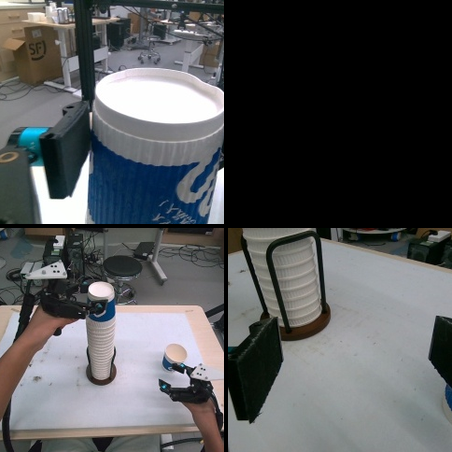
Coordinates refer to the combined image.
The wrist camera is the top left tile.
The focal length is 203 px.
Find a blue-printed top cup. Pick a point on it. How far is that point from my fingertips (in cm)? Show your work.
Where the fingertips would meet: pixel (153, 125), depth ≈ 11.4 cm
Blue-printed top cup: pixel (158, 154), depth ≈ 7.2 cm
Ahead = object depth - fingertip depth = 7.2 - 11.4 = -4.2 cm
Right of the fingertips ≈ -0.2 cm
Down from the fingertips ≈ 0.8 cm
Total distance = sqrt(ahead^2 + right^2 + down^2) = sqrt((-4.2)^2 + (-0.2)^2 + 0.8^2) = 4.3 cm
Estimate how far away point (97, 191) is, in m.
0.091
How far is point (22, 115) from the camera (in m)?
1.867
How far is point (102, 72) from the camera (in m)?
2.914
